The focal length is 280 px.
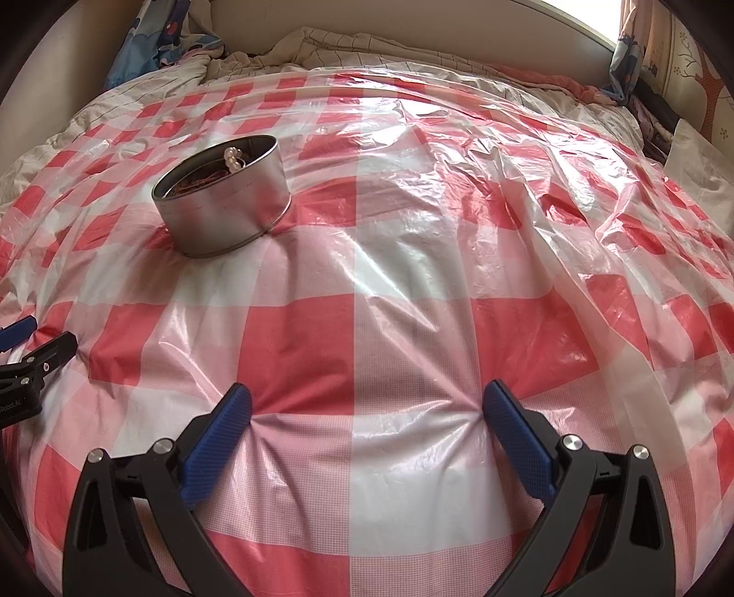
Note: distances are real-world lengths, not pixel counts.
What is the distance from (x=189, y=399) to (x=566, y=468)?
140 millimetres

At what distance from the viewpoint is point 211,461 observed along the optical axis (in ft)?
0.229

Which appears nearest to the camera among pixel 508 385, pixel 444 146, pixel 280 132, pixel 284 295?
pixel 508 385

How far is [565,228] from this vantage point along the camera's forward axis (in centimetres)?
14.5

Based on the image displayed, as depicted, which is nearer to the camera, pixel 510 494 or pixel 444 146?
pixel 510 494

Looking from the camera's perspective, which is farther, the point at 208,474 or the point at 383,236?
the point at 383,236

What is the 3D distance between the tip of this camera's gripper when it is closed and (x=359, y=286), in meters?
0.047

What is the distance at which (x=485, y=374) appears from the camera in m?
0.112

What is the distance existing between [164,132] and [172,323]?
0.466m

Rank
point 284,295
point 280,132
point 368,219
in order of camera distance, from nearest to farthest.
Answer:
1. point 284,295
2. point 368,219
3. point 280,132

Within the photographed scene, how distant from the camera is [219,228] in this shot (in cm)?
15.0

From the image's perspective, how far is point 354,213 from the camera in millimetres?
164

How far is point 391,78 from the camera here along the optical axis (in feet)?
1.291

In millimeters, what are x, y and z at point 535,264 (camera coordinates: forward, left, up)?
(137, -92, 24)

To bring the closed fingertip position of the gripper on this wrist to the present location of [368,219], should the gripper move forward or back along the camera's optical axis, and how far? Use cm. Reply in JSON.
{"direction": "forward", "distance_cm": 3.0}

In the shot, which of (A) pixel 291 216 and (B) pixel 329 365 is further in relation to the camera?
(A) pixel 291 216

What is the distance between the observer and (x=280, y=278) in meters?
0.142

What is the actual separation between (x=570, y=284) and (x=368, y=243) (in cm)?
10.9

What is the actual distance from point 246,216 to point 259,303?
0.201 feet

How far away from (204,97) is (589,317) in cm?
68.1

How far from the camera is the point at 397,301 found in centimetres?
12.7

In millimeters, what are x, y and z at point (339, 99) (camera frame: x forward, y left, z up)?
(351, 46, 324)

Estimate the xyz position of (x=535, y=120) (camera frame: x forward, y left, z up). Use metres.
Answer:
(0.364, -0.303, 0.341)

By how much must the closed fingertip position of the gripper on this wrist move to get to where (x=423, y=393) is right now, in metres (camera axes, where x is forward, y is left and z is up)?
(-0.023, -0.020, 0.003)

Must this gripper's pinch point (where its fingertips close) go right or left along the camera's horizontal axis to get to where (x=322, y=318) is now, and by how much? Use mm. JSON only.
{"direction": "left", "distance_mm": 22}

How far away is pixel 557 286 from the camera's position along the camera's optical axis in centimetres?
12.2

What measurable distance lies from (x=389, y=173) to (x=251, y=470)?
0.194 metres
